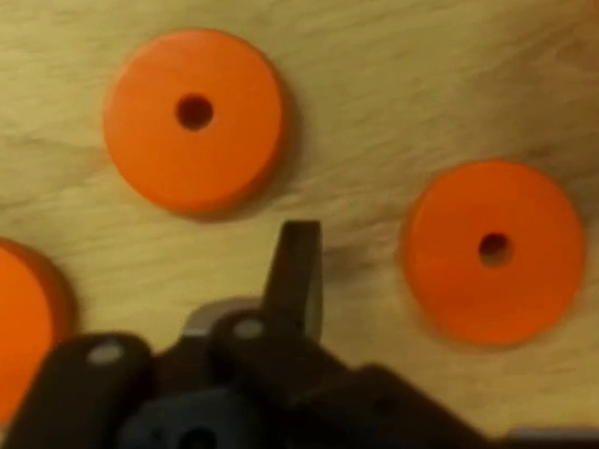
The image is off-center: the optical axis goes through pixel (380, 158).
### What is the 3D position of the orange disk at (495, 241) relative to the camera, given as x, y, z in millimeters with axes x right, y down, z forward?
(24, 17, 166)

